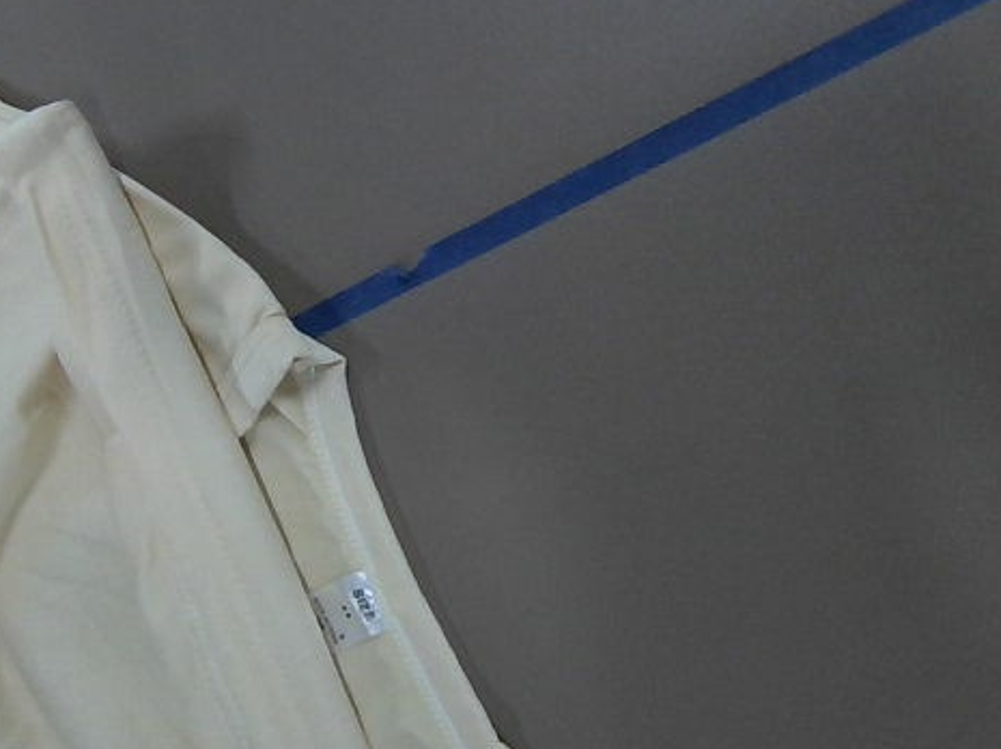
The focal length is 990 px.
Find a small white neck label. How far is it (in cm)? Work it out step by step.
Pixel: (349, 605)
Opposite edges: (336, 582), (365, 640)
Size in pixels = √((365 − 336)² + (640 − 582)²) = 65 px
True size ≈ 2.0 cm
Distance from the camera = focal length × true size / size in pixels = 990 × 2.0 / 65 = 30.5 cm
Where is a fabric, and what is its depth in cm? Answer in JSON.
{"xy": [67, 481], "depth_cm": 35.6}
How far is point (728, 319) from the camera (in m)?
0.28
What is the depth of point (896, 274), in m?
0.27
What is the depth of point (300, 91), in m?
0.33
